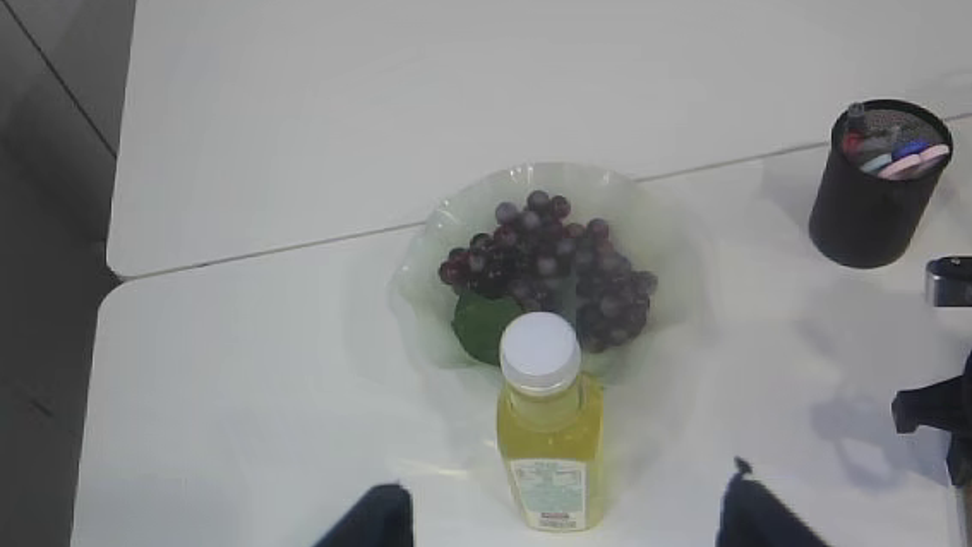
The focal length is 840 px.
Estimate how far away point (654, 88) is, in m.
0.798
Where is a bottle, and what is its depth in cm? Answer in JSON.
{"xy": [549, 436], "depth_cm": 45.9}
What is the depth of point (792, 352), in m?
0.635
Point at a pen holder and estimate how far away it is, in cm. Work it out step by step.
Pixel: (880, 186)
Opposite edges: (827, 158), (923, 206)
Apparent size = √((923 - 827)² + (206 - 158)²) = 107 px
Real size ≈ 7.7 cm
Depth = focal length × real size / apparent size = 840 × 7.7 / 107 = 60.4 cm
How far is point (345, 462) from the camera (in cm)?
61.6
